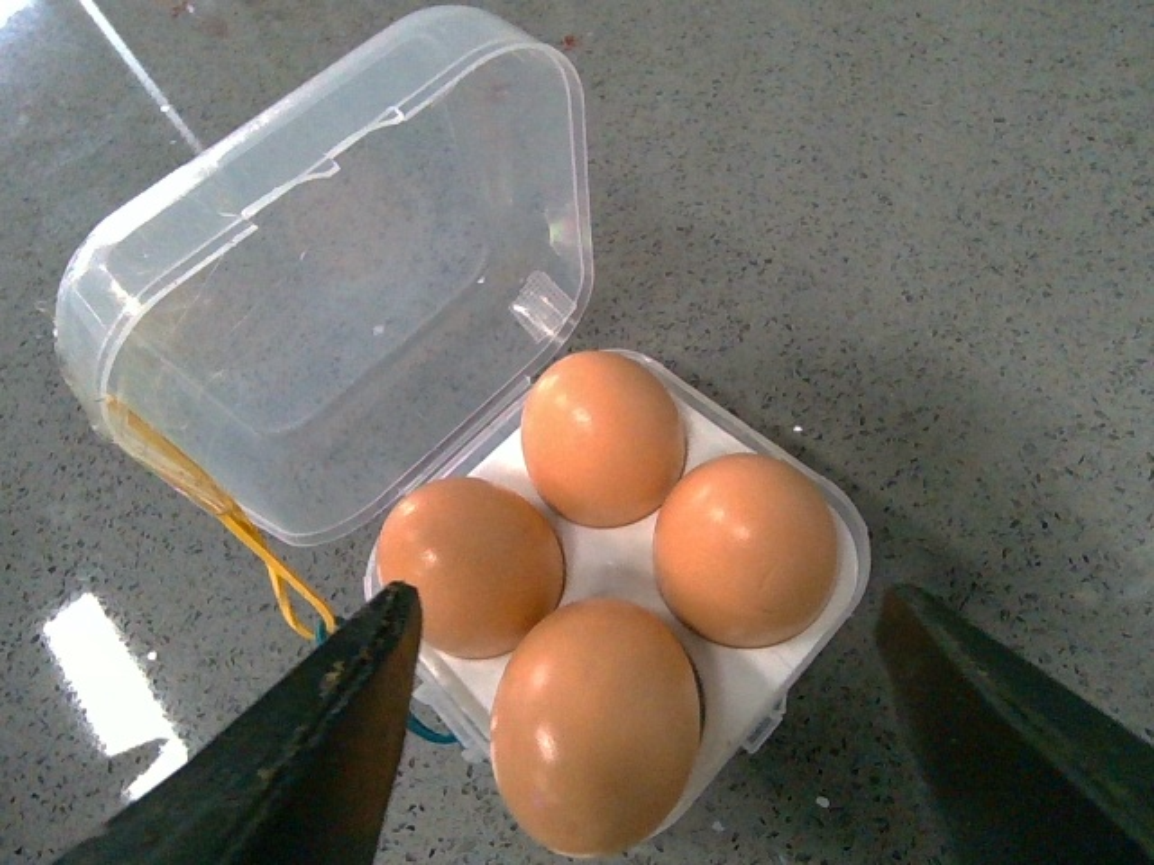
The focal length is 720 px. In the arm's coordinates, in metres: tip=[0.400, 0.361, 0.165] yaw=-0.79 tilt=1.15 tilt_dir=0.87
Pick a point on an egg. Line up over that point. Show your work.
Egg: pixel (595, 734)
Where the gripper would land: (661, 685)
Error right in the picture ~ -0.011 m
Error up in the picture ~ -0.009 m
Picture right, in the arm's axes = (cos(yaw), sin(yaw)) = (cos(-0.79), sin(-0.79)) = (0.704, -0.710)
Picture up, in the arm's axes = (-sin(yaw), cos(yaw)) = (0.710, 0.704)
Move = error right * picture right + error up * picture up = -0.011 * (0.704, -0.710) + (-0.009) * (0.710, 0.704) = (-0.014, 0.001) m
New position = tip + move = (0.400, 0.361) + (-0.014, 0.001) = (0.386, 0.362) m
Distance to move = sqrt((-0.014)**2 + 0.001**2) = 0.014 m
Already lined up (within 0.02 m)? 0.014 < 0.02, so yes
